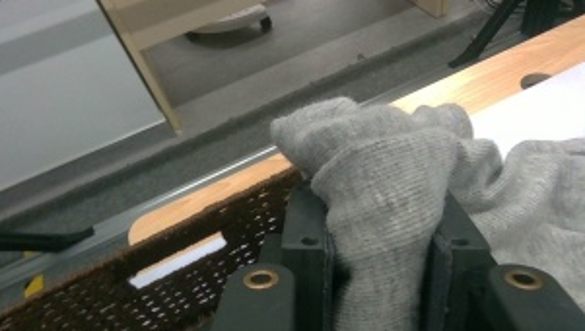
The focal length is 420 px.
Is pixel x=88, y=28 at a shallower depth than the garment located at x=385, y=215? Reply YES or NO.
NO
